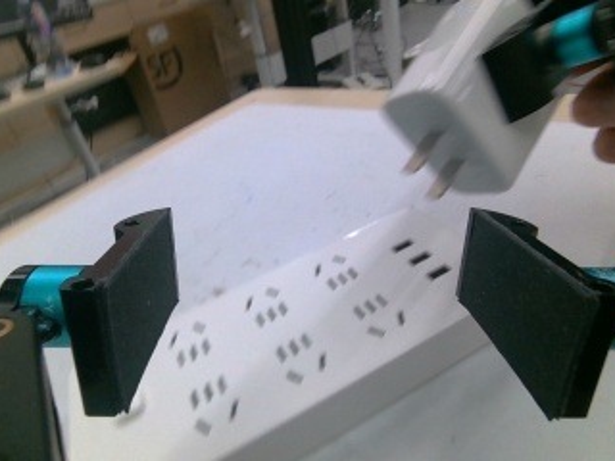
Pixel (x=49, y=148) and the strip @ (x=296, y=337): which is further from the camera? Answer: pixel (x=49, y=148)
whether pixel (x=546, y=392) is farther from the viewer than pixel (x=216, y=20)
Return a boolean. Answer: False
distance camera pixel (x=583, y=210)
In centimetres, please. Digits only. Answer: 28.3
